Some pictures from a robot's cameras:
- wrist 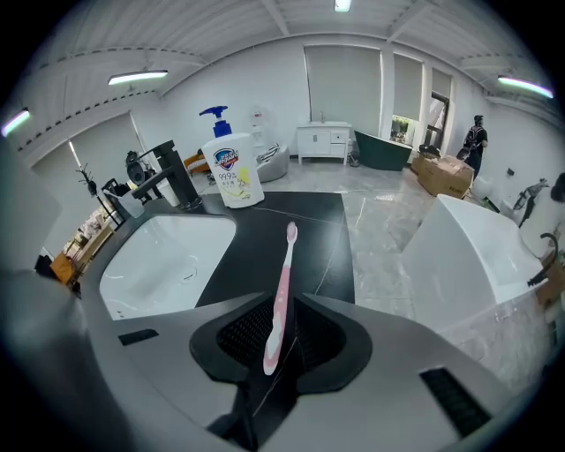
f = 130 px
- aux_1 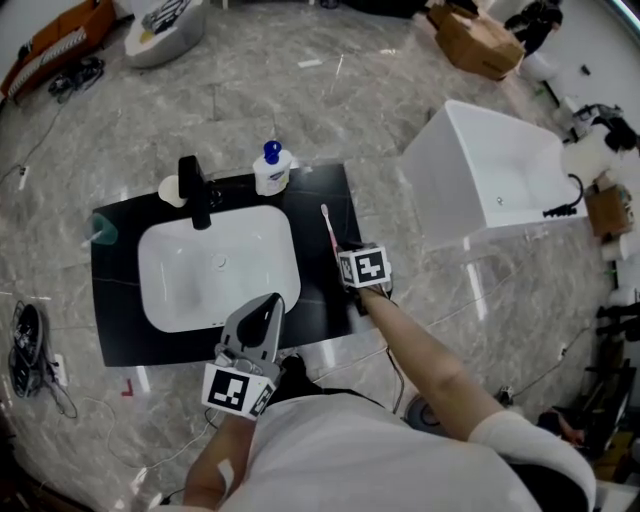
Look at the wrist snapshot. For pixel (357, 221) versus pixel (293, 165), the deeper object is pixel (293, 165).
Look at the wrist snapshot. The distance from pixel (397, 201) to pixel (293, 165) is 6.6 feet.
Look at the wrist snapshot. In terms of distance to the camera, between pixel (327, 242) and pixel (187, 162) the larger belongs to pixel (187, 162).
